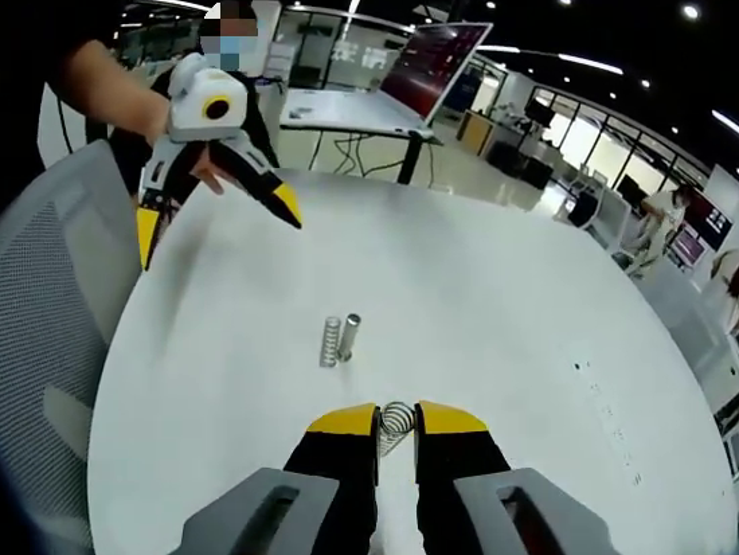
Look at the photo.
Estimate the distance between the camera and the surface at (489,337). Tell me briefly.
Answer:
Estimated at 0.330 m.
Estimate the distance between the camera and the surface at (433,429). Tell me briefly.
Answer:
Estimated at 0.082 m.
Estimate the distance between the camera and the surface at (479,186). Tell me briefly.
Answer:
Estimated at 3.384 m.
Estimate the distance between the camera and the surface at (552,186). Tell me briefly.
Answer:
Estimated at 4.513 m.
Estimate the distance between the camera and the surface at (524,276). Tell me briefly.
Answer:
Estimated at 0.464 m.
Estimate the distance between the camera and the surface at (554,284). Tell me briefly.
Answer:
Estimated at 0.477 m.
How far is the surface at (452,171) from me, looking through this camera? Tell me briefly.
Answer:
Approximately 3.507 m.
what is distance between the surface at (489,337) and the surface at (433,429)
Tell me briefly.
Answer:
Best guess: 0.281 m.
